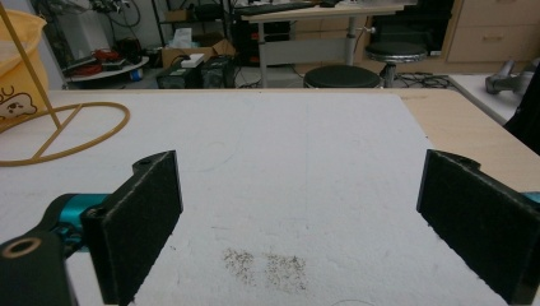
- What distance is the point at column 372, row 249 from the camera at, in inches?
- 6.8 in.
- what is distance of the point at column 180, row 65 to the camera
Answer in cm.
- 168.5 cm.
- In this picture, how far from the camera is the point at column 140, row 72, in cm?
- 276.2 cm.
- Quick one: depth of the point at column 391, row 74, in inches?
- 59.1 in.
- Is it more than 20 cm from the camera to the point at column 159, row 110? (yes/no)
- Yes.
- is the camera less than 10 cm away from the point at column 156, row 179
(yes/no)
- Yes.
